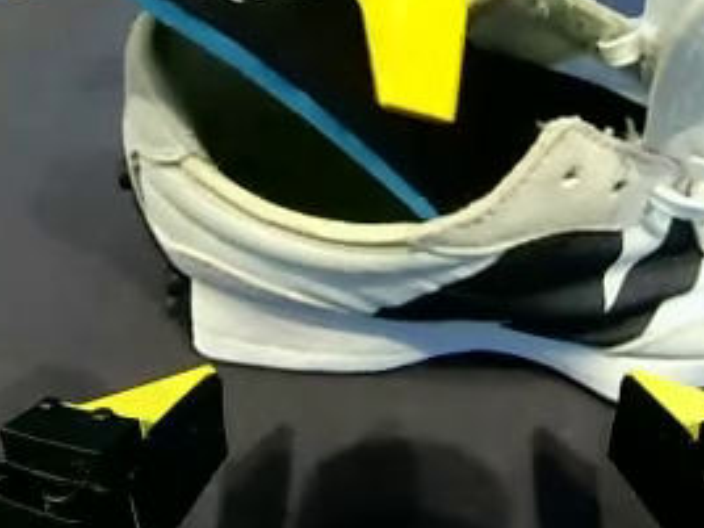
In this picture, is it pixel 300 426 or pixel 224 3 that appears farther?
pixel 300 426

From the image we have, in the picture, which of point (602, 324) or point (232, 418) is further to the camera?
point (232, 418)

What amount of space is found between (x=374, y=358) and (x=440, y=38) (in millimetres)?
109

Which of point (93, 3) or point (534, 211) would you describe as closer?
point (534, 211)

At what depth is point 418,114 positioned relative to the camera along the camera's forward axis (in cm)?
12.4

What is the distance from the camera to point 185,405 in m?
0.10

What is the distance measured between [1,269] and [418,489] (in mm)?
210

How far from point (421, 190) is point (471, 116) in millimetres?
31

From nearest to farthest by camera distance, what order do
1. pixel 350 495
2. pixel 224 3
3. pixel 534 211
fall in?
pixel 224 3 → pixel 534 211 → pixel 350 495

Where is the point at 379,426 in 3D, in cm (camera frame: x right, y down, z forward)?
(0.9, 5.8, 19.1)

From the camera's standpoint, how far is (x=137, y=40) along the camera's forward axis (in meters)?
0.13

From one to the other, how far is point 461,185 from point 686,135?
0.191ft

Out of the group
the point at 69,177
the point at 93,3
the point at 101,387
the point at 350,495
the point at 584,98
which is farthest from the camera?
the point at 93,3

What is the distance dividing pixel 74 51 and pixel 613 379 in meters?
0.35

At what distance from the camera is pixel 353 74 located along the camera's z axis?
11.8 centimetres

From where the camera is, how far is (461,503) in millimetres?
175

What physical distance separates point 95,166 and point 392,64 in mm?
199

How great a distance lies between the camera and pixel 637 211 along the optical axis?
0.13 meters

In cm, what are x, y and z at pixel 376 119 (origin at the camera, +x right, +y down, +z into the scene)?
(0.5, -3.2, 12.0)

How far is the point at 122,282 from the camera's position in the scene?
226 mm

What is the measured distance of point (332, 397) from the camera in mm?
197

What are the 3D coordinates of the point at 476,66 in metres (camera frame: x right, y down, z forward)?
(0.035, -0.056, 0.149)

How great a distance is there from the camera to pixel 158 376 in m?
0.20
